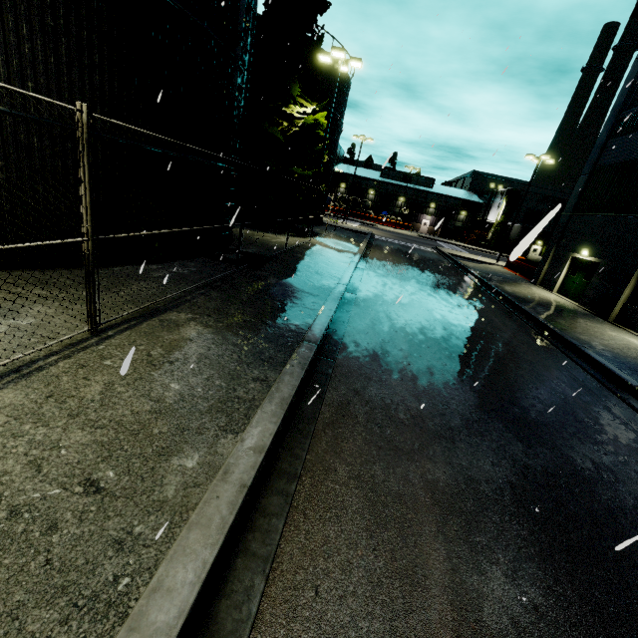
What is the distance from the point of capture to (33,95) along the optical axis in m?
3.40

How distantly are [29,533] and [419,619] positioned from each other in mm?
3166

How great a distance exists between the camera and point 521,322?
40.5ft

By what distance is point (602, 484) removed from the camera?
4.46 m

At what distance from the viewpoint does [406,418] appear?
494cm

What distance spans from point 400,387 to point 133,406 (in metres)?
4.19

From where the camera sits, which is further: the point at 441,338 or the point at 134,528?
the point at 441,338

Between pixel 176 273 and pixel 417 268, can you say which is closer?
pixel 176 273

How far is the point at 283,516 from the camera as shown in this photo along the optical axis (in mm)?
2969

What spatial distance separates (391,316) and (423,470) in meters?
5.93

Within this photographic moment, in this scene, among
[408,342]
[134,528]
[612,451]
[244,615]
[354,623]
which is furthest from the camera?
[408,342]

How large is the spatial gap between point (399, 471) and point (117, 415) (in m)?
3.44

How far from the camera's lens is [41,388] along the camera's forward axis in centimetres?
378

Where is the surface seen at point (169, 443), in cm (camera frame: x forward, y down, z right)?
(375, 146, -175)

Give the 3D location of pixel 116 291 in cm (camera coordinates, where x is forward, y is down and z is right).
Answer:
(671, -58, -427)

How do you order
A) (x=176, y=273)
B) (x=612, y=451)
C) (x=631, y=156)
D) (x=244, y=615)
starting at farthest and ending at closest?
(x=631, y=156), (x=176, y=273), (x=612, y=451), (x=244, y=615)

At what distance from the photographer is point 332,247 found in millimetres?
20359

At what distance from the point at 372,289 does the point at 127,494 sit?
10234 mm

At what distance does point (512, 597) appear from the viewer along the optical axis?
2.80 meters

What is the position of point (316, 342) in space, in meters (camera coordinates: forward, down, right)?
(6.09, 0.45, -0.05)

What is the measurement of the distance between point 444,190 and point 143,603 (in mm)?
73417

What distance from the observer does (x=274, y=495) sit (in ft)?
10.3
